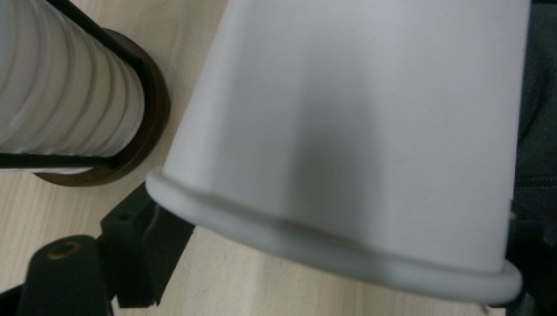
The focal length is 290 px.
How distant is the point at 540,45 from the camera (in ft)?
0.833

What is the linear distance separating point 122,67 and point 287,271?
0.515 feet

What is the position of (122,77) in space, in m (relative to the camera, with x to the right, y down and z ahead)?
(-0.089, -0.047, 0.162)

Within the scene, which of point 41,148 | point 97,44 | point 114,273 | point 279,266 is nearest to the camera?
point 114,273

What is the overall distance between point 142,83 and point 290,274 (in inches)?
6.03

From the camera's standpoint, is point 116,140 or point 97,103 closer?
point 97,103

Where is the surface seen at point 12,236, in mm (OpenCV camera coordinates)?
(-179, 52, 190)

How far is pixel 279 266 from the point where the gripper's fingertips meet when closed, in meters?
0.088

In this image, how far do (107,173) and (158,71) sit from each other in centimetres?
7.4

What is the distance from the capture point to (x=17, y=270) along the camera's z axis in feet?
0.615

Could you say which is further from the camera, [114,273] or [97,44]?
[97,44]

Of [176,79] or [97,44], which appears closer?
[97,44]

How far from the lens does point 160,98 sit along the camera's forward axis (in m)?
0.186

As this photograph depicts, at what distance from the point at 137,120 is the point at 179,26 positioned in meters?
0.075

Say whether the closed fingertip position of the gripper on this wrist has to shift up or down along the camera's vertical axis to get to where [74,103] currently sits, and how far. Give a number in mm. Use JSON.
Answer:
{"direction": "up", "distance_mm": 33}

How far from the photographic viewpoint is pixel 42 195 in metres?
0.192

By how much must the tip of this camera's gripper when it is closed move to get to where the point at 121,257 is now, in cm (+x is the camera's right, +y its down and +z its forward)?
(-4.6, 1.5, -4.8)

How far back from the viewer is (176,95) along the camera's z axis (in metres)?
0.194

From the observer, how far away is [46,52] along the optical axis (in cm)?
11.4

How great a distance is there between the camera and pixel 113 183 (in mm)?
190

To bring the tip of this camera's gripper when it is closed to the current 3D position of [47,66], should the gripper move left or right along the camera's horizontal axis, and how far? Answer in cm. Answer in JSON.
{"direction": "left", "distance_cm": 10.3}

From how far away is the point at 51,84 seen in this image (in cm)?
11.8

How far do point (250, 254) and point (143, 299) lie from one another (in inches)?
4.48

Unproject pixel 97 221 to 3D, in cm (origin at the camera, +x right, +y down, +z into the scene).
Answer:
(-12.0, 4.2, 18.8)

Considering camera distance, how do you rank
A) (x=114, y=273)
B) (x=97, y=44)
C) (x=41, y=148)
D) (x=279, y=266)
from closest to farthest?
1. (x=114, y=273)
2. (x=41, y=148)
3. (x=97, y=44)
4. (x=279, y=266)

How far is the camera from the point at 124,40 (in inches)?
7.34
